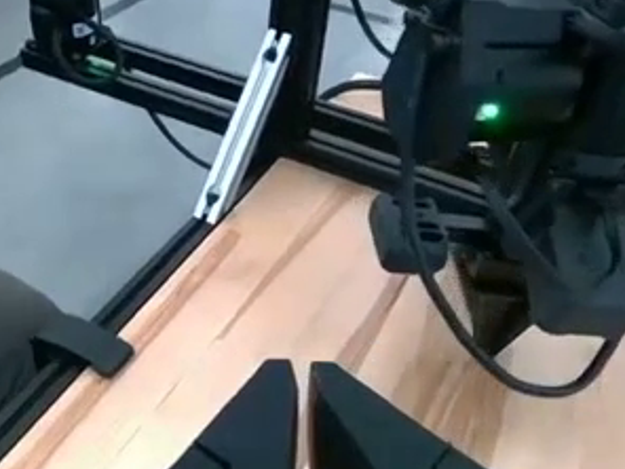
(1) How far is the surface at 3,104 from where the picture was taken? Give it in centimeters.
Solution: roughly 204.4 centimeters
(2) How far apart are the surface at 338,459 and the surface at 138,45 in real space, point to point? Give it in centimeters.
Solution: roughly 64.6 centimeters
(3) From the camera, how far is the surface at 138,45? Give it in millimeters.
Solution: roughly 667 millimeters
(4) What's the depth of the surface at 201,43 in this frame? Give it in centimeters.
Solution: roughly 259.0 centimeters
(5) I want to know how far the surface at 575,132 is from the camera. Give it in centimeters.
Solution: roughly 32.4 centimeters
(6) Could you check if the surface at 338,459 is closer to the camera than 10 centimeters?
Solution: yes
